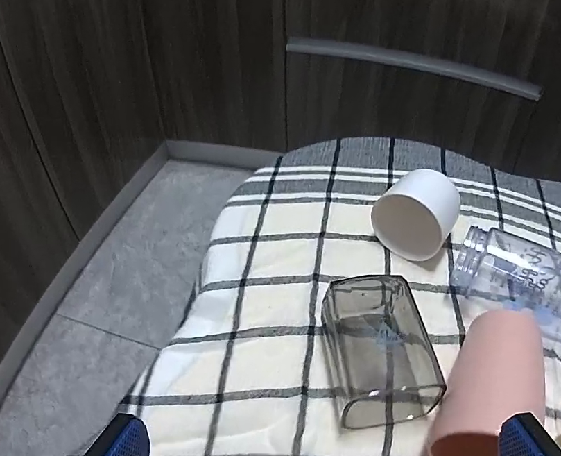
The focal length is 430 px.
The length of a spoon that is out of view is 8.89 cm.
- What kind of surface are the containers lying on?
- They are lying on a cream cloth with a dark checked pattern.
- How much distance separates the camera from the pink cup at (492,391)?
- ~21.4cm.
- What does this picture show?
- Several cups and a clear bottle-like container lie on their sides on a checked cloth, with dark wood-grain cabinets and a grey tiled floor behind.
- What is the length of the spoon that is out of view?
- 8.89 cm
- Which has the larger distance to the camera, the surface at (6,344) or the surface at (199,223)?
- The surface at (199,223).
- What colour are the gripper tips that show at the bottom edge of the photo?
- The gripper tips are blue.
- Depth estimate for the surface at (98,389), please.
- ~81.0cm.
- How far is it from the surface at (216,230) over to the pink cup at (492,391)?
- ~28.7cm.
